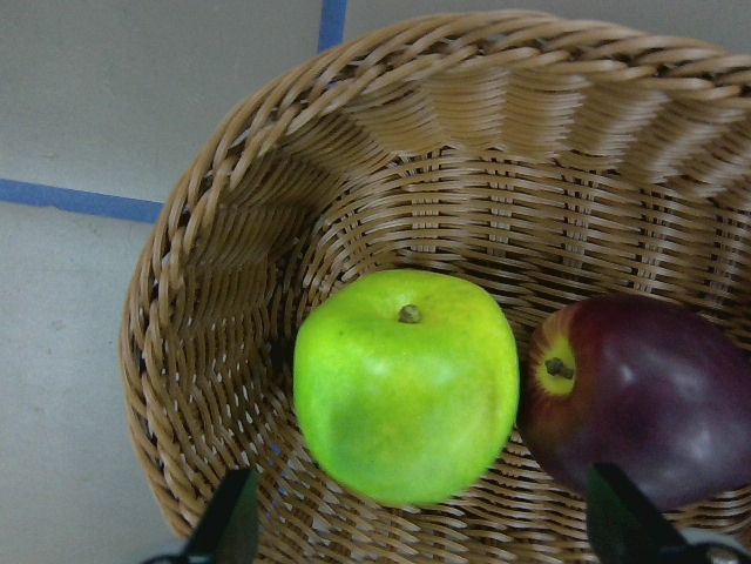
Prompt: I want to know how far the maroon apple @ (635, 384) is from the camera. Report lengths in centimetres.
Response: ~18 cm

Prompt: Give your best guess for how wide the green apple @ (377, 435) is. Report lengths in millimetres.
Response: ~80 mm

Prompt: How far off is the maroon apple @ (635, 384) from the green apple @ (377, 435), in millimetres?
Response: ~89 mm

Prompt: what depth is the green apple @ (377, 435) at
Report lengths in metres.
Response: ~0.18 m

